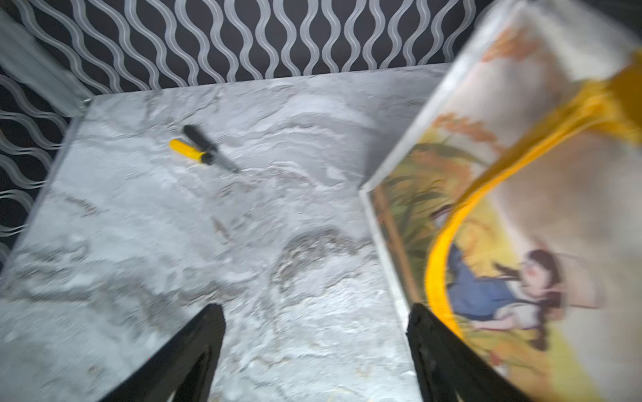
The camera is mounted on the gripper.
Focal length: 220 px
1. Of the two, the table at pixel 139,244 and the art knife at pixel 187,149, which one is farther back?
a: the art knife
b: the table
a
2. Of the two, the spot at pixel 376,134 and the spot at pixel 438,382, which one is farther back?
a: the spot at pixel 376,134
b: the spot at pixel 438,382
a
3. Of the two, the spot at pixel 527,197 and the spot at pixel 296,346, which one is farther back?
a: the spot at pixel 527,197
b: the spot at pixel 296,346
b
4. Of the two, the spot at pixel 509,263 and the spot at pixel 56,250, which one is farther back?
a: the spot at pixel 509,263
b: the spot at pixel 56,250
b
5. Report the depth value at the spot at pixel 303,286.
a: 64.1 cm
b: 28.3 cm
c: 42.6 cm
b
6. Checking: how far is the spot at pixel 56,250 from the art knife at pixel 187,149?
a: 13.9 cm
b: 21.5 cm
b
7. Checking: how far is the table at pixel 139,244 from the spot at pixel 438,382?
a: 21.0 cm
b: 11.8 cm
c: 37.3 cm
c
